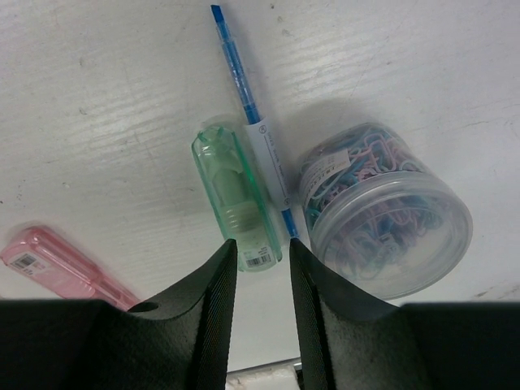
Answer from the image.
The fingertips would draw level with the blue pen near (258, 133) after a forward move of 0.033 m.
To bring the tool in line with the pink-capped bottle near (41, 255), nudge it left.
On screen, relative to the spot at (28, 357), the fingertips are higher.
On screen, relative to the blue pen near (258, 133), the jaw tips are lower.
